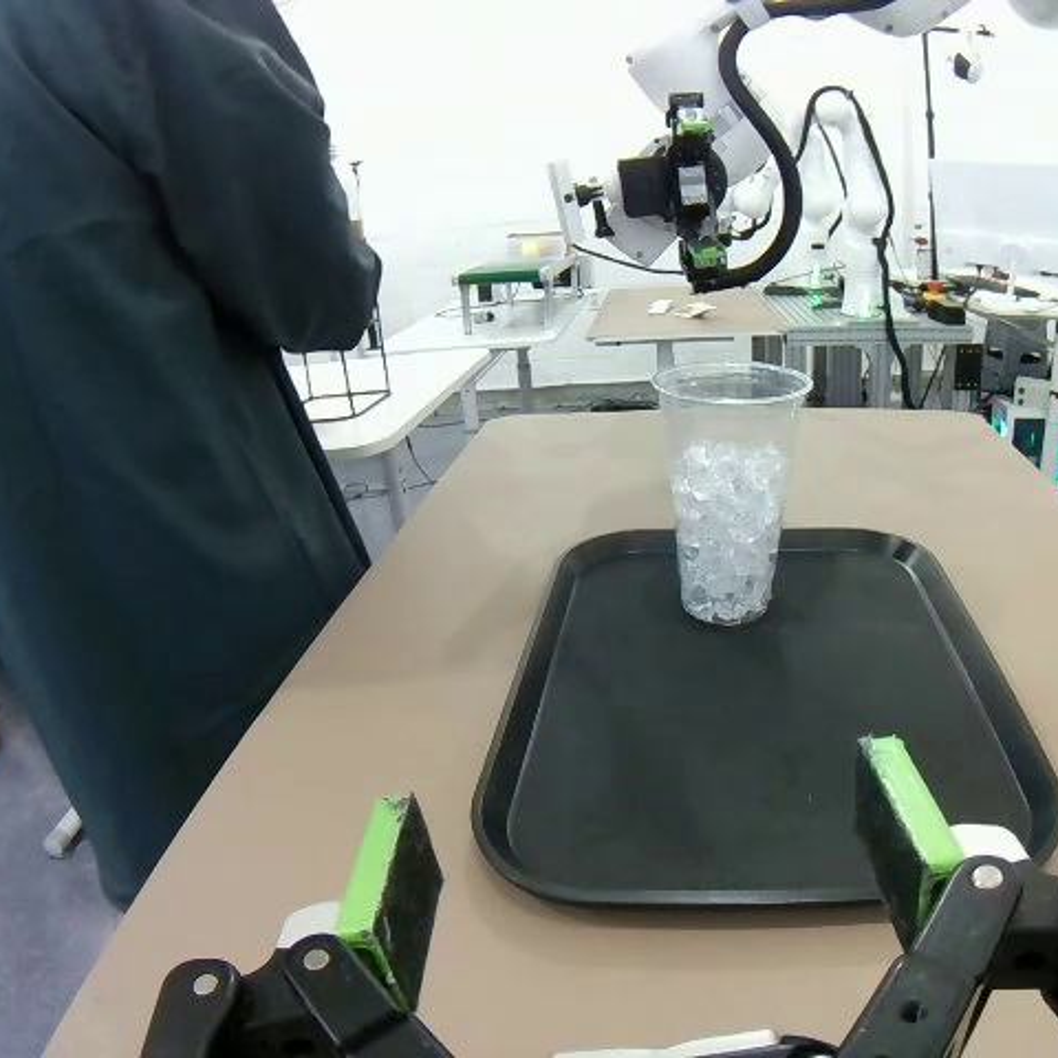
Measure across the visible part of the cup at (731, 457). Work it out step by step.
Physical size ≈ 16.0 cm
Endpoints: (731, 364), (731, 624)
Size in pixels = 624 − 364 = 260 px
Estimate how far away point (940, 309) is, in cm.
228.7
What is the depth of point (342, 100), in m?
3.393
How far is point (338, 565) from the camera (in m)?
0.601
